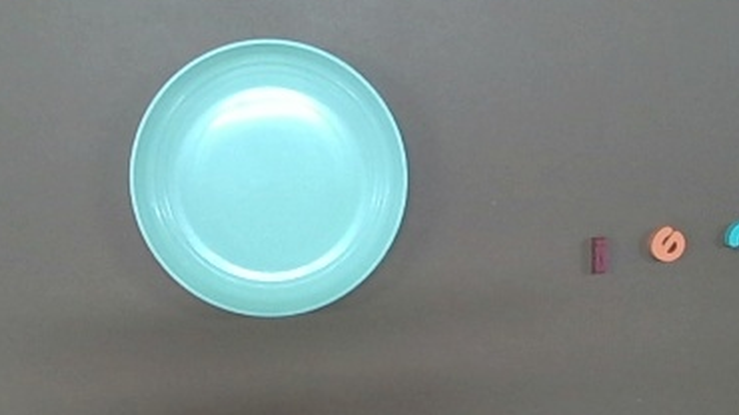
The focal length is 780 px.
Can you tell whether the green plate at pixel column 268, row 172 is broader than 10 inches? (Y/N)
N
Estimate the camera's range to the green plate at pixel column 268, row 172. Answer in inches.
22.5 inches
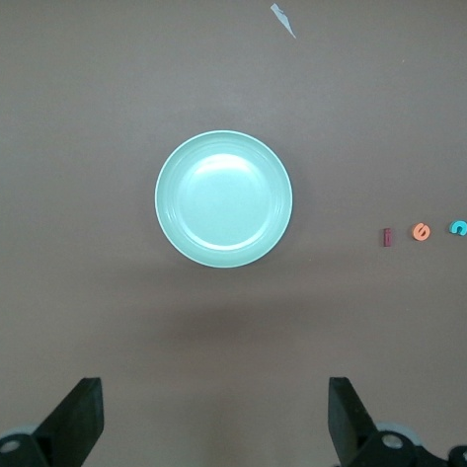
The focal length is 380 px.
Estimate the camera's range to the green plate at pixel column 223, row 194. Answer in inches.
22.4 inches
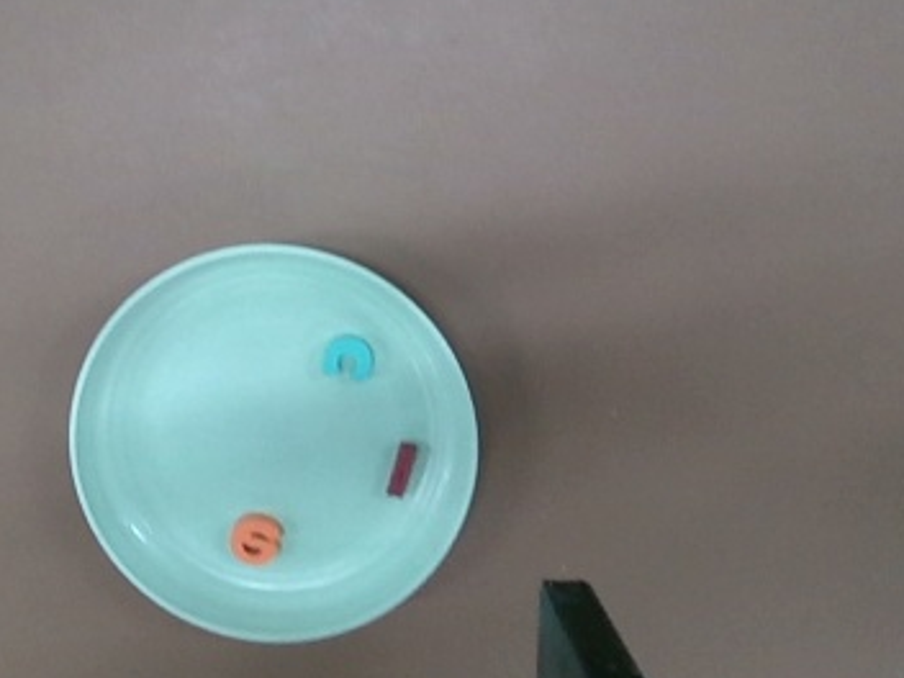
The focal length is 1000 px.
Estimate the camera's range to the green plate at pixel column 232, row 401. Answer in inches.
19.6 inches
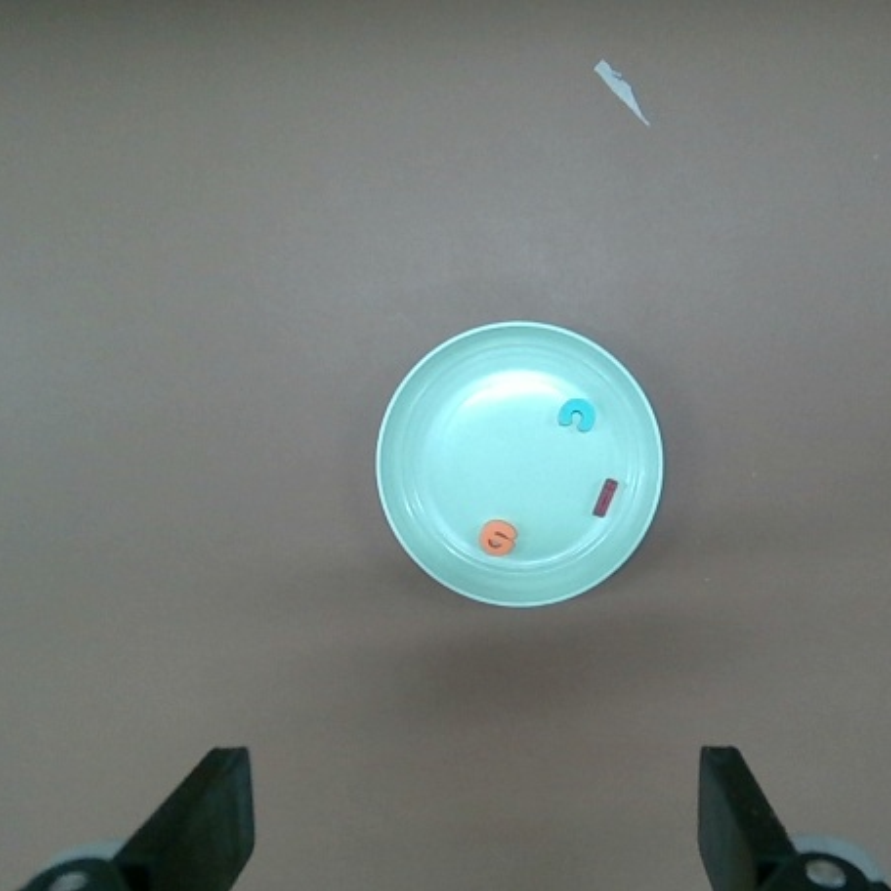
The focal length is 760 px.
Estimate the camera's range to the green plate at pixel column 483, row 444. Answer in inches.
21.3 inches
